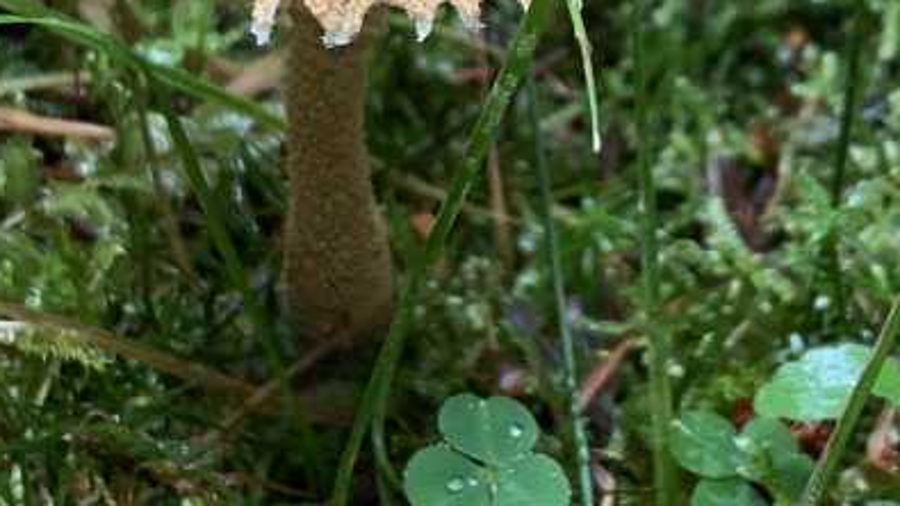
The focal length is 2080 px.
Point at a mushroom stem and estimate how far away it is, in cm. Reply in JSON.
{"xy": [331, 192], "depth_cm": 15.7}
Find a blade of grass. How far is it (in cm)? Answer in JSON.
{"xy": [650, 299], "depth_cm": 14.9}
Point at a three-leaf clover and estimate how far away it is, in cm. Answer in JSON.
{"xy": [486, 475], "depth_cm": 15.0}
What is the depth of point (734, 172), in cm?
19.3
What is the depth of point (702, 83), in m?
0.202
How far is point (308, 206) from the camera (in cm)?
15.9
